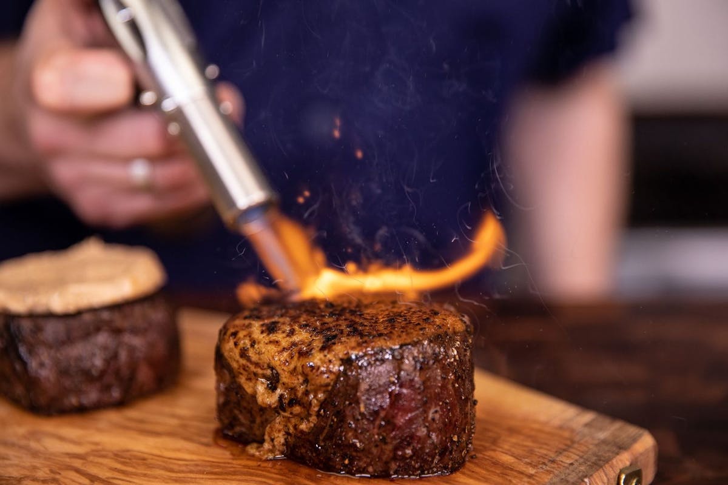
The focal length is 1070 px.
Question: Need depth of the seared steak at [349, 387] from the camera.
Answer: 32.3 cm.

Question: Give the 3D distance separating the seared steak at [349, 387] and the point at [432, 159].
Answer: 8.4 cm.

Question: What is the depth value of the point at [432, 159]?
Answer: 35.7 cm.

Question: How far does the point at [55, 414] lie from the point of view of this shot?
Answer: 38.2 cm.

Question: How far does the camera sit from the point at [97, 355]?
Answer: 38.6 cm.

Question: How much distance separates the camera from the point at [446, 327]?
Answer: 33.3 cm.

